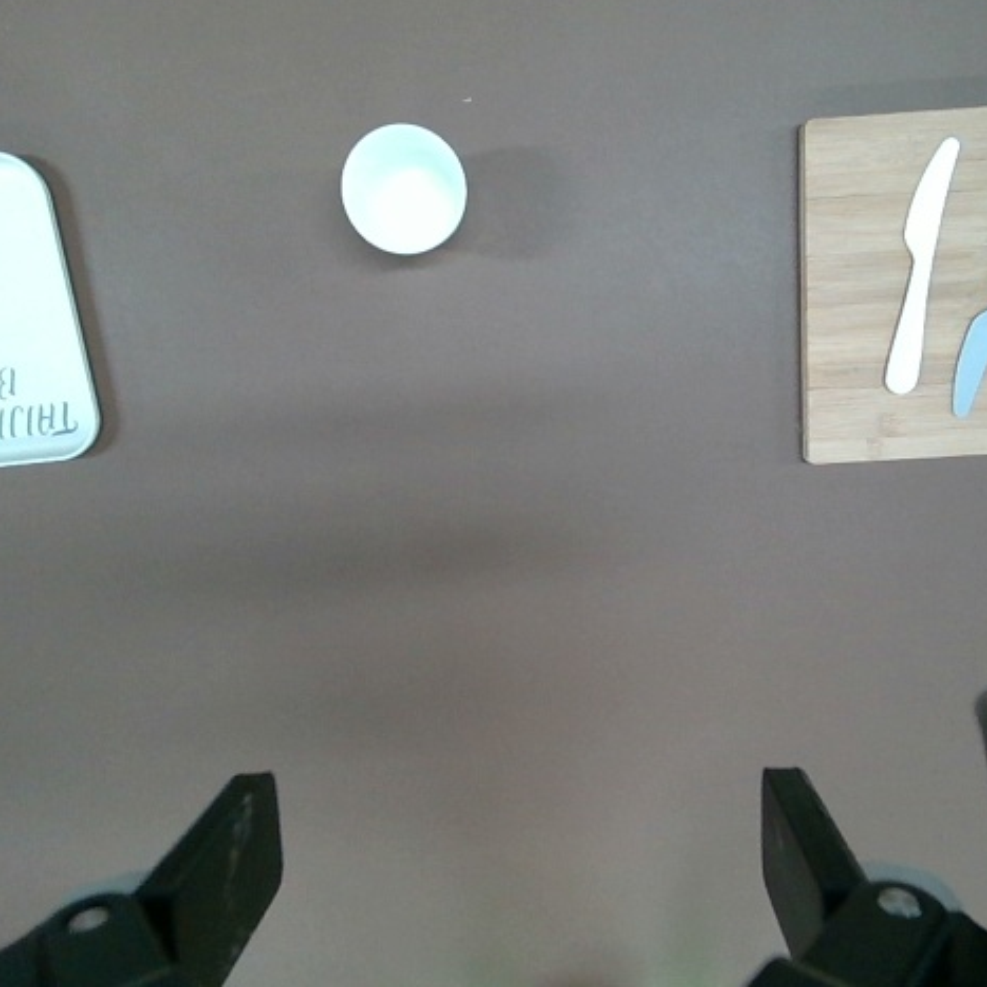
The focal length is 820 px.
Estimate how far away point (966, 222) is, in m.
0.561
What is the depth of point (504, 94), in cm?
56.3
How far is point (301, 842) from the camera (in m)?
0.683
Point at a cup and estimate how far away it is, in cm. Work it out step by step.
Position in the image: (402, 184)
Edges: (359, 233), (447, 144)
Span in pixels = sqrt((447 - 359)^2 + (233 - 144)^2) = 125 px
True span: about 7.9 cm
Depth = focal length * true span / span in pixels = 820 * 7.9 / 125 = 51.8 cm
